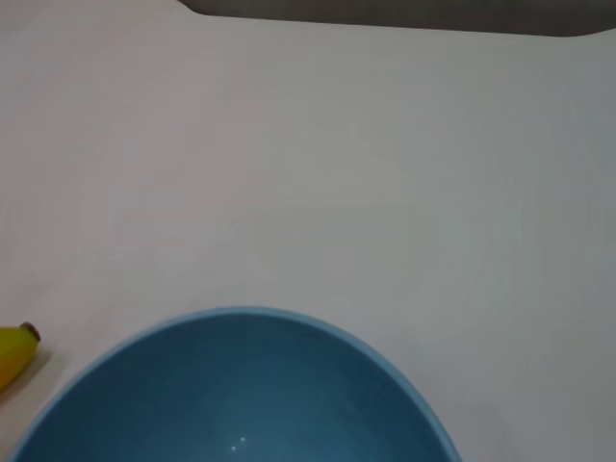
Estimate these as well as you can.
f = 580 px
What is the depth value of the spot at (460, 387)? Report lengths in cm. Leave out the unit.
25.6

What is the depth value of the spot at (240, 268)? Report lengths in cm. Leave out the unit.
32.1

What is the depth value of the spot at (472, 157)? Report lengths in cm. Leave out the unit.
34.4

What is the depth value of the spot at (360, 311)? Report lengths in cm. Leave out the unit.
28.9

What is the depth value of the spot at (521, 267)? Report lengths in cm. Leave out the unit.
29.0

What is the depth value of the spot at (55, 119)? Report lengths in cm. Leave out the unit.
44.9

